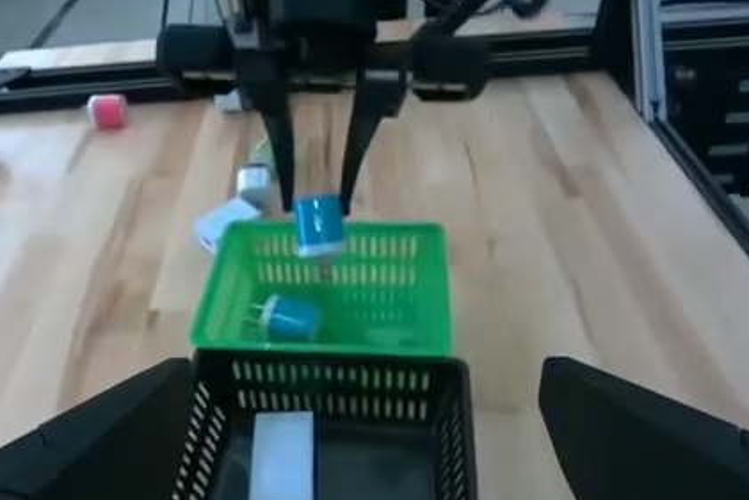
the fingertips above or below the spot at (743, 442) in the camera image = Above.
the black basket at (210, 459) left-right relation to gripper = Left.
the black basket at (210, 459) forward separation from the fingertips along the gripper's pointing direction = 7.1 inches.
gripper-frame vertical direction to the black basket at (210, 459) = Down.
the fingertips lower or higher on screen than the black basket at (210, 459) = Higher.
